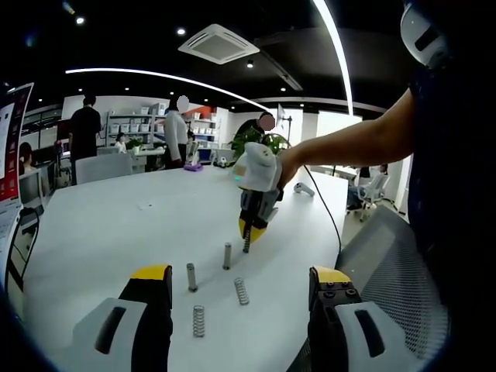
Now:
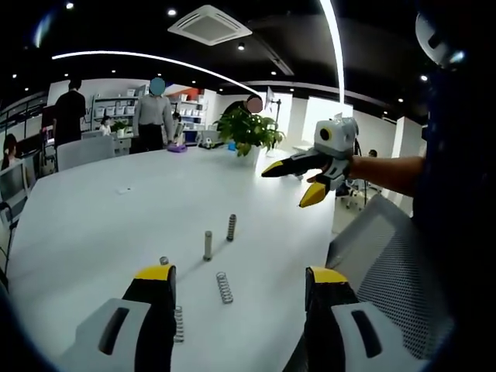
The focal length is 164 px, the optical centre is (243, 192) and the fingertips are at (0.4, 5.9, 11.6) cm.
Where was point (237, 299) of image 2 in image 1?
[253, 301]
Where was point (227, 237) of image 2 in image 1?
[243, 250]
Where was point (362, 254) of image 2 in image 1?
[365, 261]
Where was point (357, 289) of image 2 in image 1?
[360, 291]
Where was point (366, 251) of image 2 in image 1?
[370, 258]
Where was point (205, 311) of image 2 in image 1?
[224, 312]
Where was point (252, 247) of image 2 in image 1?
[267, 257]
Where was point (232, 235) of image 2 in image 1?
[247, 248]
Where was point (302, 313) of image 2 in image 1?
[307, 313]
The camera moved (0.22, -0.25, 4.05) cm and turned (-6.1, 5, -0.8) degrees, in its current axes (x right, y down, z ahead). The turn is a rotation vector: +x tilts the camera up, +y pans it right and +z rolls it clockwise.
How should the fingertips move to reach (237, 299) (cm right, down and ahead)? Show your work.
Same point in image 1: (253, 301)
Lens distortion: too large to triangulate
Depth by eye ≈ 20.2 cm
Right of the camera ≈ -0.9 cm
Down from the camera ≈ 15.5 cm
Offset = (right, down, depth) - fingertips = (-0.9, 15.5, 20.2) - (0.4, 5.9, 11.6) = (-1.3, 9.6, 8.6) cm
Between the fingers? no
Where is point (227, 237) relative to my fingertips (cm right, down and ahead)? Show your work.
Same point in image 1: (243, 250)
Lens distortion: small
Corrected for the turn = (243, 250) rotated by (6.1, -5, 0.8) degrees = (228, 231)
Shift in y = 231 - 237 = -6 px, too small to triangulate
Depth by eye ≈ 32.8 cm
Right of the camera ≈ -3.4 cm
Down from the camera ≈ 9.2 cm
Offset = (right, down, depth) - fingertips = (-3.4, 9.2, 32.8) - (0.4, 5.9, 11.6) = (-3.8, 3.3, 21.2) cm
Between the fingers? no
